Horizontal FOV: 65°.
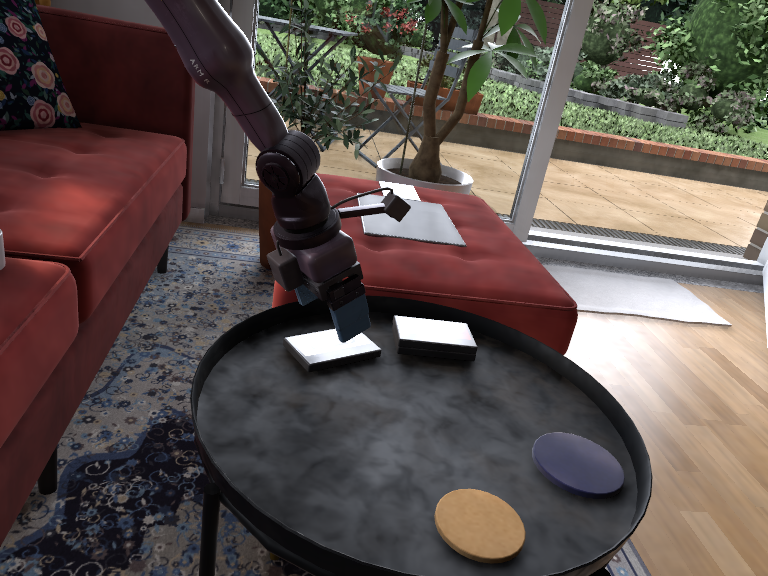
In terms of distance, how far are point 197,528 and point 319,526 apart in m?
0.612

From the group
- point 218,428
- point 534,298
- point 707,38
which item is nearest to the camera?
point 218,428

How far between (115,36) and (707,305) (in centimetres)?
225.5

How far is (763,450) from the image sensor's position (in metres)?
1.498

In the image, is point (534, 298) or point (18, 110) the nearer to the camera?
point (534, 298)

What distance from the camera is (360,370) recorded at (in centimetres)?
68.7

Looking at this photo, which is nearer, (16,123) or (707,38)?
(16,123)

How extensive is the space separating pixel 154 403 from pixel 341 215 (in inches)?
32.80

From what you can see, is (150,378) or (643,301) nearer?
(150,378)

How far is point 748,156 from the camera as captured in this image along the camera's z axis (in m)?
5.710

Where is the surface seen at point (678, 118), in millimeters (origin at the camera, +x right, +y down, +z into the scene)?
(3752, -2160, 7620)

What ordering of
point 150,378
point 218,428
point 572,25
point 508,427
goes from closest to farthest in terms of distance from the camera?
point 218,428 < point 508,427 < point 150,378 < point 572,25

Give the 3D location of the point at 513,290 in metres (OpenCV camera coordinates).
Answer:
(0.222, 0.004, 1.025)

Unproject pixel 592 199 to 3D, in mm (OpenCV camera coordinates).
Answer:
(1352, -574, 3879)

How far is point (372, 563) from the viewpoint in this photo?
1.462 ft

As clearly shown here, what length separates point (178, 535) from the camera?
965 millimetres

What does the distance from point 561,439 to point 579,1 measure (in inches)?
80.57

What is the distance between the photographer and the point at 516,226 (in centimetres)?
253.4

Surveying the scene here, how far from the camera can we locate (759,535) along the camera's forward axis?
1.208 m

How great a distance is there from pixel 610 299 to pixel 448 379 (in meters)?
1.751

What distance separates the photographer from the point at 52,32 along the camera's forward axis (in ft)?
4.953

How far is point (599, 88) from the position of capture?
9.008 m

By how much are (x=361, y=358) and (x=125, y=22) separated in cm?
129.5
